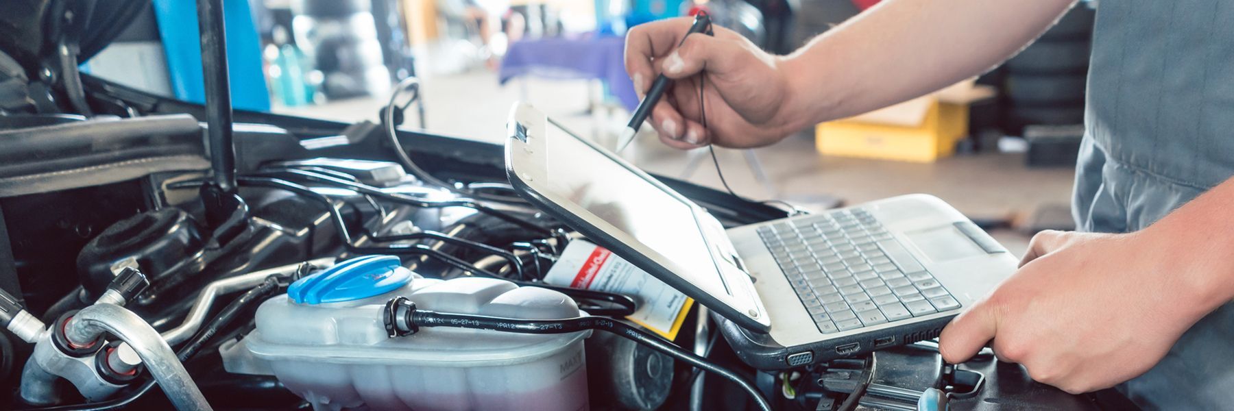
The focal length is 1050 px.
The z-distance from the camera to the laptop keyboard is 753 mm.
The z-distance from the camera to the black rubber hose @ (456,242) is 804 mm.
The z-distance from the camera to the metal pipe @ (226,289) is 704 mm.
The z-distance from the camera to the point at (982,31) is 922 mm.
The z-distance from the camera to the point at (475,343) is 602 mm.
The z-distance from the camera to the point at (64,88) is 929 mm.
By my estimate, the point at (1095,335) is 592 mm from the camera.
